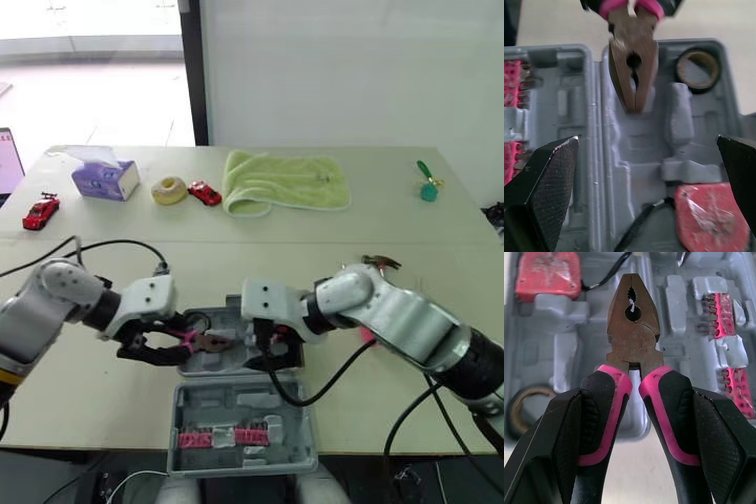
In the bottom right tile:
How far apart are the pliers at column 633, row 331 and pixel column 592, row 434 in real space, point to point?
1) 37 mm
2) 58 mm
2

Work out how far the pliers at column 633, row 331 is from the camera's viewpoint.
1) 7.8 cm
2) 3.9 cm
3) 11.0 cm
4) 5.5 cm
3

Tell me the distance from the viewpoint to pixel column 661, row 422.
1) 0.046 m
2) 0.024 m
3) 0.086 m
3

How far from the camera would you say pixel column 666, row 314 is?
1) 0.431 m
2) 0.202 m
2

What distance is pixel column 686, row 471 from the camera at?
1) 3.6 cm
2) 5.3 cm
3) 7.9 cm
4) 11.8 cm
3

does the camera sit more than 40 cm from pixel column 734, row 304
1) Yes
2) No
2

